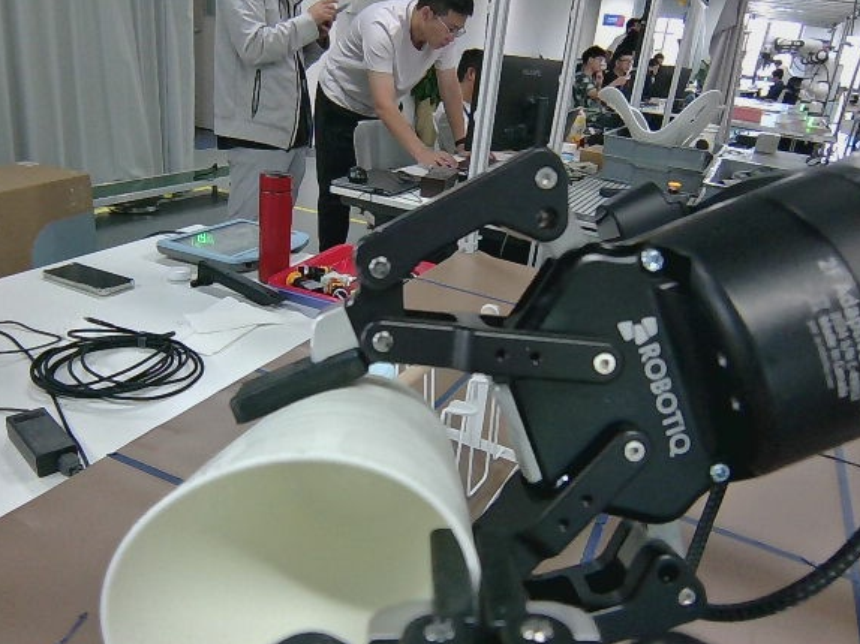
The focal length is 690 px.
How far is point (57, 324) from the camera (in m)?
1.154
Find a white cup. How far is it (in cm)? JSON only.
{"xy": [297, 533], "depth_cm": 20.6}
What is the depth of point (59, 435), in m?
0.826
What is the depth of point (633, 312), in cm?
18.4
